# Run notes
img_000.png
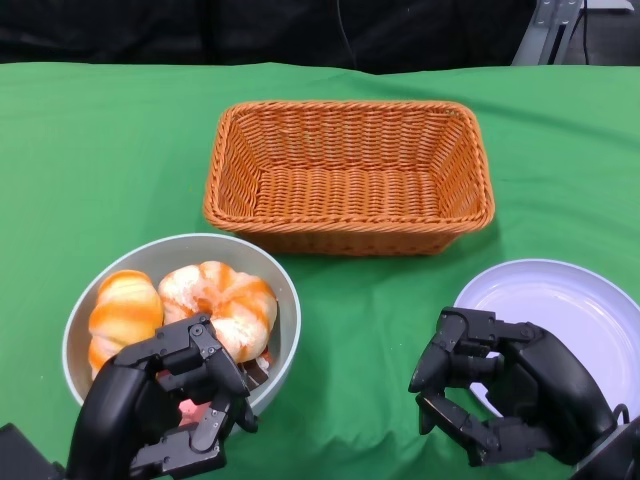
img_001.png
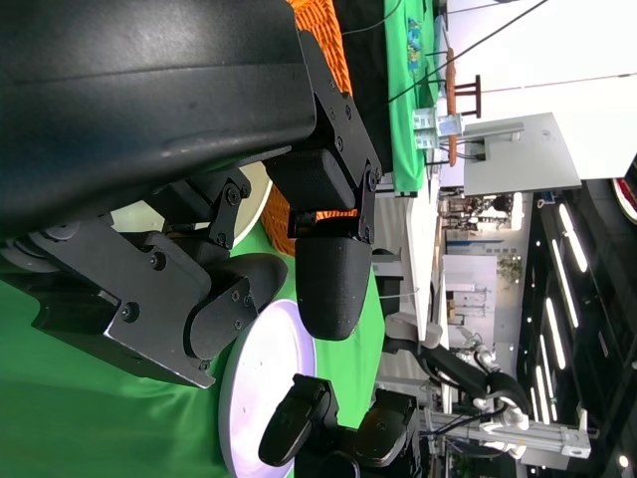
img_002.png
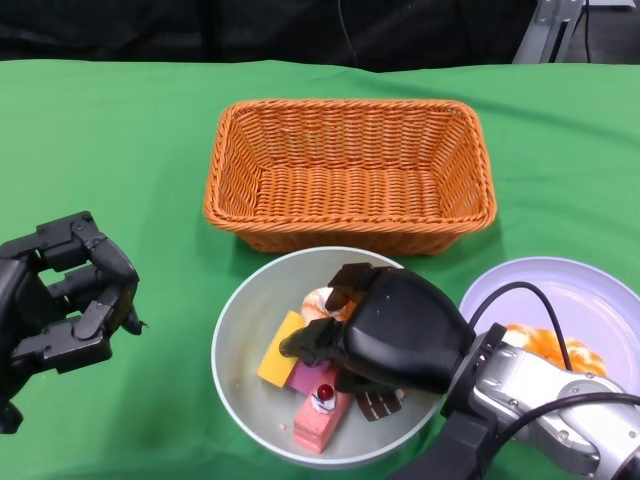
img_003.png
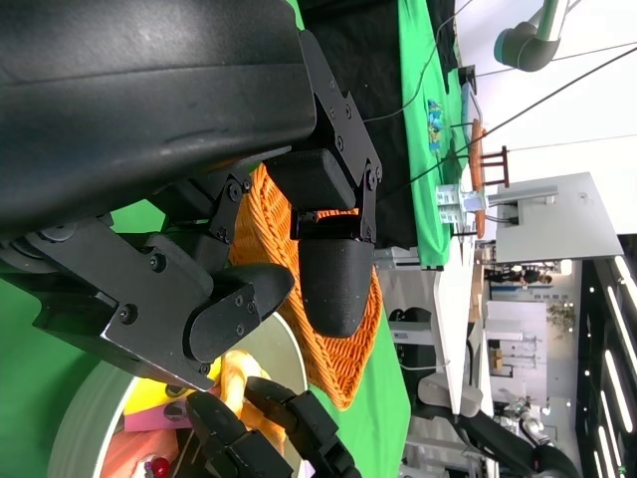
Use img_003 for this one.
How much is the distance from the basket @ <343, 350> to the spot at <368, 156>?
40.5 cm
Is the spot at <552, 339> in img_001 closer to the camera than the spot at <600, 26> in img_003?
no
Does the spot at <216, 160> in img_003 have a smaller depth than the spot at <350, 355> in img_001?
yes
